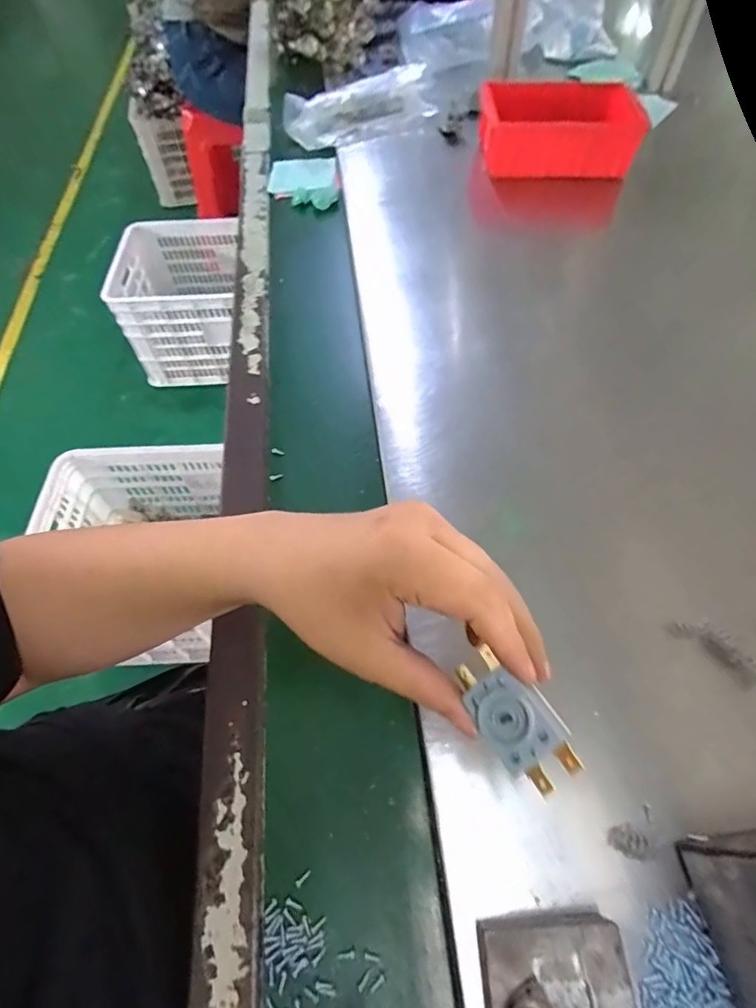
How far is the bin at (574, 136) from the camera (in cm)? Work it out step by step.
Endpoints: (479, 127), (650, 128)
Actual span: about 22.2 cm
Span in the image = sqrt((650 - 479)^2 + (128 - 127)^2) = 171 px
Focal length: about 500 px
Distance = focal length * actual span / span in the image = 500 * 22.2 / 171 = 64.9 cm
